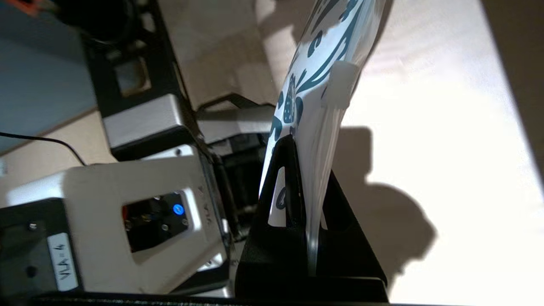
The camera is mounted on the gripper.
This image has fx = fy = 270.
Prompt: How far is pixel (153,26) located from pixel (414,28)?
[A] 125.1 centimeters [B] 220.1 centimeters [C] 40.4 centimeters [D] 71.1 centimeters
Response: [C]

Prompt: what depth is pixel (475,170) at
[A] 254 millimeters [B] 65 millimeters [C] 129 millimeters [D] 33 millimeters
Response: [A]

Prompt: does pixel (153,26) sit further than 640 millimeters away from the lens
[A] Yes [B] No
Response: [B]

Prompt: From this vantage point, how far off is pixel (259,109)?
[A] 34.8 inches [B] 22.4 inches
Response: [A]

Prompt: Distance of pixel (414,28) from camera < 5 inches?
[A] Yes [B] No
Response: [B]

